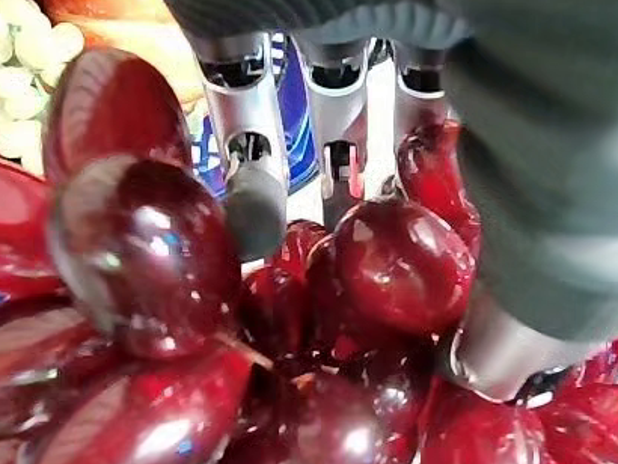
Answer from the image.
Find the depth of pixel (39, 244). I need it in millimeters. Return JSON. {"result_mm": 107}
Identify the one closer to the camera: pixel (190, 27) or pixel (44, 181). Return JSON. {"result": "pixel (190, 27)"}
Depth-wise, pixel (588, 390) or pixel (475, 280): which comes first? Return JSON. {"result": "pixel (475, 280)"}
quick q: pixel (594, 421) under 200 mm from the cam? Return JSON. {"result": true}
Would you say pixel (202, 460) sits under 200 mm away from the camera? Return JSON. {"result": true}
